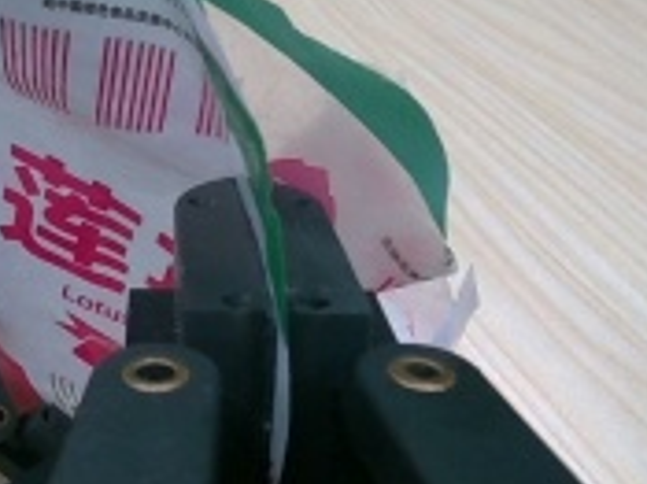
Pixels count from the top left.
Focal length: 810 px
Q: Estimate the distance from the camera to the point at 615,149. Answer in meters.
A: 0.344 m.
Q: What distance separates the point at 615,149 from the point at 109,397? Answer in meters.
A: 0.310 m.
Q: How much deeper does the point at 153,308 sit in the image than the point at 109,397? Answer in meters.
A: 0.025 m.
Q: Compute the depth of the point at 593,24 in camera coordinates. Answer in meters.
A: 0.401 m.
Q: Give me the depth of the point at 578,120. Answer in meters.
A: 0.352 m.
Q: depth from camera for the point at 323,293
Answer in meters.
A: 0.086 m.
